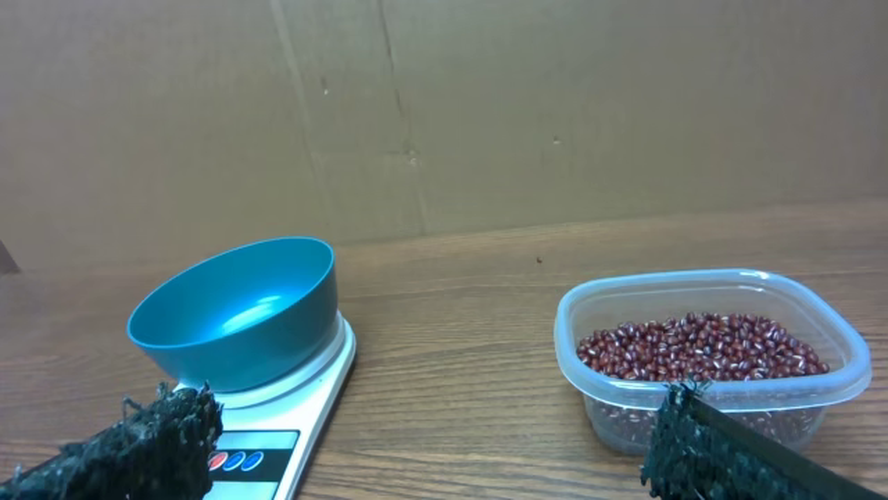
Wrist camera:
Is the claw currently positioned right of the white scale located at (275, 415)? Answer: yes
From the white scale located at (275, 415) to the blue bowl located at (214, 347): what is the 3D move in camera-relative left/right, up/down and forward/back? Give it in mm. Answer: left 29 mm, then up 59 mm, then back 34 mm
